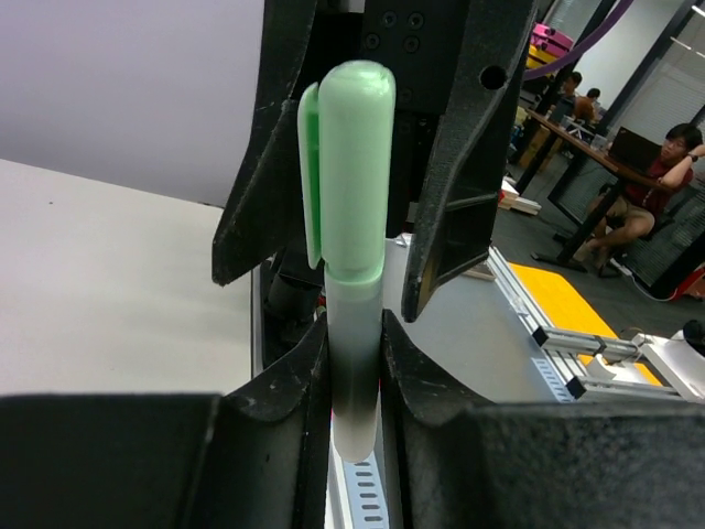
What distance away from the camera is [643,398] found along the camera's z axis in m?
0.72

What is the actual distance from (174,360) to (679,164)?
3622 millimetres

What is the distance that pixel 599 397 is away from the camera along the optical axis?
2.272ft

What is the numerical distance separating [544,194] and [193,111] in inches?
180.00

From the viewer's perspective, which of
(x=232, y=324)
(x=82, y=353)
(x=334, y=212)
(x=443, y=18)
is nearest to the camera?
(x=334, y=212)

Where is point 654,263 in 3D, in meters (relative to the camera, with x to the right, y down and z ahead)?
(2.734, -0.023, 3.945)

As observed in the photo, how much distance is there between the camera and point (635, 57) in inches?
163.17

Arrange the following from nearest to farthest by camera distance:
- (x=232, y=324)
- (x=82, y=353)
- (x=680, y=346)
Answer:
(x=82, y=353)
(x=232, y=324)
(x=680, y=346)

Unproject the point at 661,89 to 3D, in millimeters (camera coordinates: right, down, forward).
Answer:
(2811, -1640, 3963)

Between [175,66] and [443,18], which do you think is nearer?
[443,18]

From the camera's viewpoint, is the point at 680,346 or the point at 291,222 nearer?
the point at 291,222

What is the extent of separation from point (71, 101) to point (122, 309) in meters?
0.38

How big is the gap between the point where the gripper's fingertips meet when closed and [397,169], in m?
0.07

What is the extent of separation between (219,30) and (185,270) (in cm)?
36.1

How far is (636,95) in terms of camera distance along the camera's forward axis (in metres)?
4.12

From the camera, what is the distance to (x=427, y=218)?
5.03 inches

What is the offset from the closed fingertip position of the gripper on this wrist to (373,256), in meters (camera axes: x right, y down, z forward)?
(0.005, -0.021, -0.045)

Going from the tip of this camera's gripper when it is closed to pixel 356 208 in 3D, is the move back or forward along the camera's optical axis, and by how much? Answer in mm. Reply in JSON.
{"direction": "back", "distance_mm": 52}

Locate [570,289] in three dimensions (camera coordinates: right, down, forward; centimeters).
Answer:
(101.4, 11.0, 206.2)

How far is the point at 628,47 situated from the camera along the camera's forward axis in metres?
4.21

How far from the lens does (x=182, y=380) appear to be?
0.45m

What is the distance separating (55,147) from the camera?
68.1 centimetres

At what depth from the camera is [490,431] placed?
0.108 ft

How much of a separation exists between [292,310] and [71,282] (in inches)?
10.12

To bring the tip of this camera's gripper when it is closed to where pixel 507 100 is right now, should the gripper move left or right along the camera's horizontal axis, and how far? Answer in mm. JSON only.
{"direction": "right", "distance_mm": 52}

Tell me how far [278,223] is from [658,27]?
17.351 ft
